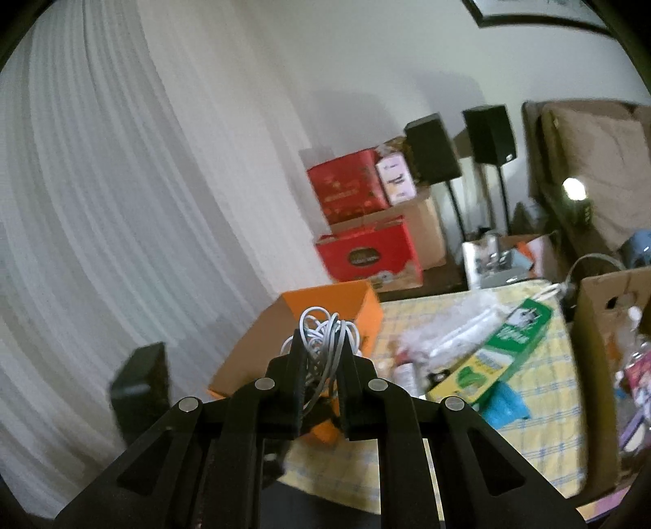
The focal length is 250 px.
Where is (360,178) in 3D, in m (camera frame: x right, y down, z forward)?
(0.132, -0.294, 0.764)

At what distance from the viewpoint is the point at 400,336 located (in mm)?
362

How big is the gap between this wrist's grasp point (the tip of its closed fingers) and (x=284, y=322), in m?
0.482

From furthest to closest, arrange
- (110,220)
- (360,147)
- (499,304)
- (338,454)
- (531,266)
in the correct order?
(360,147) > (531,266) > (110,220) > (499,304) > (338,454)

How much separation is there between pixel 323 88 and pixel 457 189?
2.572 ft

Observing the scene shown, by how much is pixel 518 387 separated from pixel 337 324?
324 mm

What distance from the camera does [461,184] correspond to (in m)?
0.970

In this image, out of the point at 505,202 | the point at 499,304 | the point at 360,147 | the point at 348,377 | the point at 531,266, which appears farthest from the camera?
the point at 360,147

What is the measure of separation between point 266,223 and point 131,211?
0.346 meters

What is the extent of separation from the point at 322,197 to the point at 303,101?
56.2 cm

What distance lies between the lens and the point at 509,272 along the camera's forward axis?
56.9cm

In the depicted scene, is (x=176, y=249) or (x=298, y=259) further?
(x=298, y=259)

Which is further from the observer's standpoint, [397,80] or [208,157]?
[397,80]

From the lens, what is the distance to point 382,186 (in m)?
0.797

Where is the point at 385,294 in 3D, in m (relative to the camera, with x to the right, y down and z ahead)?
(0.234, 0.087, 0.861)

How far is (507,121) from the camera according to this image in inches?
23.43

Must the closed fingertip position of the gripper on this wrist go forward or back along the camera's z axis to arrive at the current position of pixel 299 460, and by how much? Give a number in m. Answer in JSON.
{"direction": "forward", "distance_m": 0.168}

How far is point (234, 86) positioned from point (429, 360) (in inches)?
34.77

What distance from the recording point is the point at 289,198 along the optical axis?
73.8cm

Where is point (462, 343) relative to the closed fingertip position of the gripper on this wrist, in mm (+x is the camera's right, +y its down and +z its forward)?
(217, 75, 198)

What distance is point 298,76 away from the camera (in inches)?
37.08

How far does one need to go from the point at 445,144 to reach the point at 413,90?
1.319ft

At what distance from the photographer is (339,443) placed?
30.3 cm

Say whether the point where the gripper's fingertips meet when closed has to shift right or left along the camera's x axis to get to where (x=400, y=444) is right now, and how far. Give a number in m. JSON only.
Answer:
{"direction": "right", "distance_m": 0.020}

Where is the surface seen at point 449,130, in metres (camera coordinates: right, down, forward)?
(0.570, -0.609, 0.861)

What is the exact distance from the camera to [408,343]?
1.156 feet

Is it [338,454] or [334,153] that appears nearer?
[338,454]
